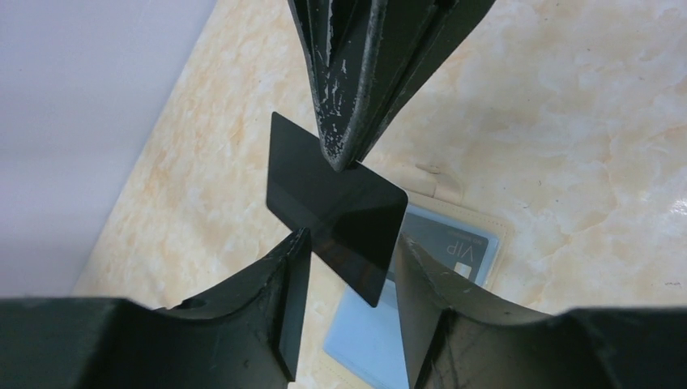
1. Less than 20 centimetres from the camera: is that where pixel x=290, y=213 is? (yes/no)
Yes
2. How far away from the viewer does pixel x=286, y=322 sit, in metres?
Maybe 0.093 metres.
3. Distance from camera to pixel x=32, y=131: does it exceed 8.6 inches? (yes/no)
Yes
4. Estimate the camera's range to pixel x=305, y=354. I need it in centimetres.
30.3 centimetres, roughly.
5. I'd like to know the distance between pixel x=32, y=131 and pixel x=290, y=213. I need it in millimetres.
roughly 574 millimetres
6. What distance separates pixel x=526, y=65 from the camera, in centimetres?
Roughly 26.0 centimetres from the viewpoint.
